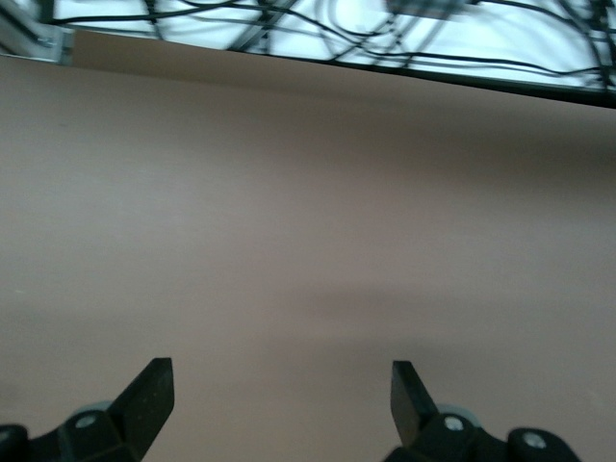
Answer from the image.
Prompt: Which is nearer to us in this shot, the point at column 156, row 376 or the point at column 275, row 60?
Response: point at column 156, row 376

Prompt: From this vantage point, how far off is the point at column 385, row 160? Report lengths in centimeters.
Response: 44

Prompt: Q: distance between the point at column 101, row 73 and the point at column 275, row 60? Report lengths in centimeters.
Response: 20

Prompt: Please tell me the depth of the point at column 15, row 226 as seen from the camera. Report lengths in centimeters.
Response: 41

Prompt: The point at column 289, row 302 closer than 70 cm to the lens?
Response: yes

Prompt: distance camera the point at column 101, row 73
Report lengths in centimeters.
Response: 42

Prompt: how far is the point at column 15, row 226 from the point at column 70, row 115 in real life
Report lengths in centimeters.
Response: 14

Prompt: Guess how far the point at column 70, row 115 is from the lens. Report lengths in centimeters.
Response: 41

